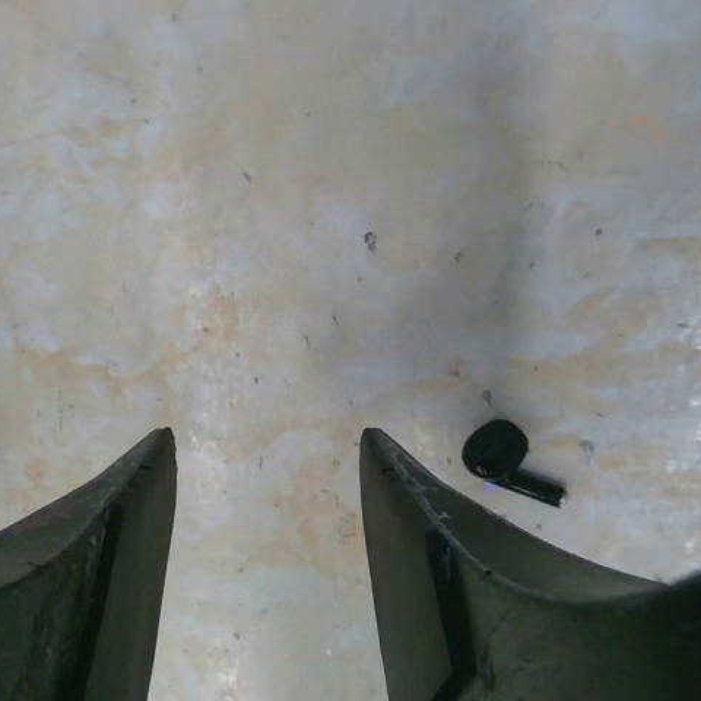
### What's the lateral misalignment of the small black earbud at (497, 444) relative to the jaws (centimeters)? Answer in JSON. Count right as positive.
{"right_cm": 6.5}

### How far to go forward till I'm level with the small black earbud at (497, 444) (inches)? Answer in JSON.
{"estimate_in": 0.7}

